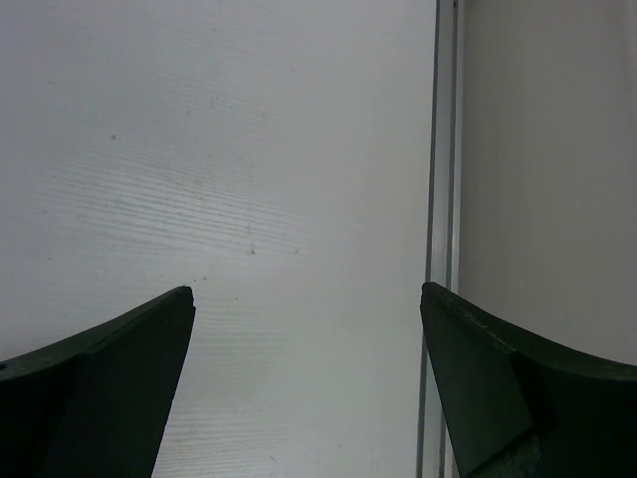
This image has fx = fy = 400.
Which is nearer to us in this shot, point (205, 108) or the metal rail at (443, 199)?
Point (205, 108) is nearer the lens.
Report the depth value at point (109, 463). Measure in centimetres.
8.9 centimetres or so.
So which is further, point (490, 432) or point (377, 86)?
Point (377, 86), I'd say.
